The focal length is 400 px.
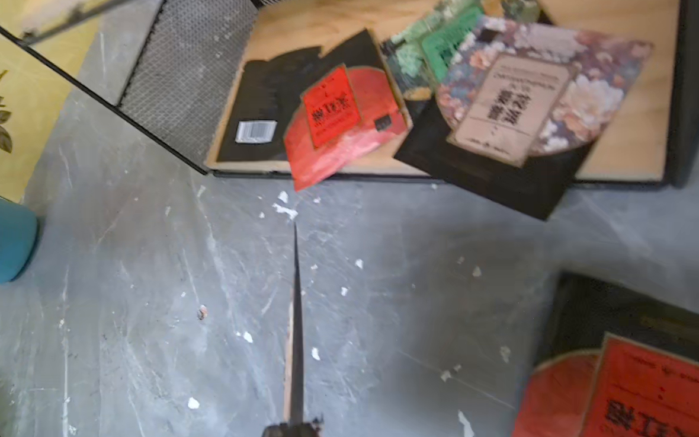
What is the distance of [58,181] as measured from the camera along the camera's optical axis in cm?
47.7

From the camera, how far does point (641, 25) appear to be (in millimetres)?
194

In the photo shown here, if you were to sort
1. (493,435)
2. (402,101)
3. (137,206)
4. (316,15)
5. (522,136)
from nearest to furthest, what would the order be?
(493,435)
(522,136)
(402,101)
(316,15)
(137,206)

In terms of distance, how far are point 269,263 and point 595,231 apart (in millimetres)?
176

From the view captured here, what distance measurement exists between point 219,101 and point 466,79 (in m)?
0.228

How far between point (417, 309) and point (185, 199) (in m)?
0.223

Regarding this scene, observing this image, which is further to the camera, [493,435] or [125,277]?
[125,277]

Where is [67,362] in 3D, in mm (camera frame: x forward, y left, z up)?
(337, 267, -128)

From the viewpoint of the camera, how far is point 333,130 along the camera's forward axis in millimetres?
258

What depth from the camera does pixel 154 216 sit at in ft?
1.137

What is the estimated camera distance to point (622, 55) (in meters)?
0.193

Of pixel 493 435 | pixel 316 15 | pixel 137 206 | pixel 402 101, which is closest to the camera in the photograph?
pixel 493 435

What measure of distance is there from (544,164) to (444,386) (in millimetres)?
104

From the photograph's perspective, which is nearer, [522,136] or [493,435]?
[493,435]

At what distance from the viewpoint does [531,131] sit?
7.95 inches

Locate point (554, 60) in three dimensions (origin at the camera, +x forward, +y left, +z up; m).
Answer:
(0.206, -0.092, 0.069)

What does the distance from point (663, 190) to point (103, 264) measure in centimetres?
41.0

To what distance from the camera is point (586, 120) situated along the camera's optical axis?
0.193 m

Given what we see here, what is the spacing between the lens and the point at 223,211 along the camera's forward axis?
307 mm

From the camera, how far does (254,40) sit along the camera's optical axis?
348 millimetres

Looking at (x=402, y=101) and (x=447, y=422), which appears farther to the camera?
(x=402, y=101)

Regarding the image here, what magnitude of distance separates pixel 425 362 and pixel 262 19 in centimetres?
30.1

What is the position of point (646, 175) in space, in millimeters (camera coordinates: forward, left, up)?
(183, -115, 16)
